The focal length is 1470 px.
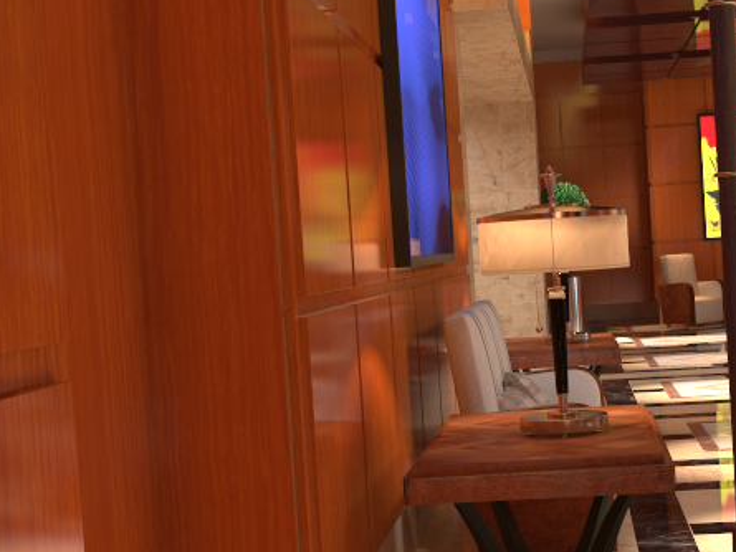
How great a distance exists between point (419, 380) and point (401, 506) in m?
0.89

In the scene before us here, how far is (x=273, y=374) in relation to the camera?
3.44 meters

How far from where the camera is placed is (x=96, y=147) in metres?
3.22

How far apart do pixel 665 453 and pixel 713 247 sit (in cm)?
1645

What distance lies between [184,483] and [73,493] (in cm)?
164

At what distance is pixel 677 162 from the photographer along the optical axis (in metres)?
20.0

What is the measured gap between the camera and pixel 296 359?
137 inches

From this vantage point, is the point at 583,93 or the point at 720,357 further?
the point at 583,93

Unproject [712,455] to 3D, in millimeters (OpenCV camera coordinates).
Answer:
(1845, 963, 7733)

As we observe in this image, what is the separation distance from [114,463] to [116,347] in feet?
0.84

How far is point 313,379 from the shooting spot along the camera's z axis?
11.6 ft

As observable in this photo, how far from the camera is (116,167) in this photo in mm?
3353

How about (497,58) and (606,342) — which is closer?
(606,342)

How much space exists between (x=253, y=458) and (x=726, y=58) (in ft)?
6.72

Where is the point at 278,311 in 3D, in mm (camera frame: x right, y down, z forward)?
(-206, 83, 3440)

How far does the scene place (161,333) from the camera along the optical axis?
3.48 m

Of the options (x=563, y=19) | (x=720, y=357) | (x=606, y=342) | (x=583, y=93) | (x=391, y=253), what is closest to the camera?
(x=391, y=253)

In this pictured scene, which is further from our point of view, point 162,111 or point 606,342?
point 606,342

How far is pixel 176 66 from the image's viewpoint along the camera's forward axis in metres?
3.46

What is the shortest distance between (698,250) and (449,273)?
12.9m

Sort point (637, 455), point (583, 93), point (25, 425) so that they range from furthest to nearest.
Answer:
point (583, 93)
point (637, 455)
point (25, 425)

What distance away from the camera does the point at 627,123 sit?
2223 cm

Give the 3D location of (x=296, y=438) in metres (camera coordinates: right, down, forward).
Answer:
(-0.17, 0.38, 3.47)
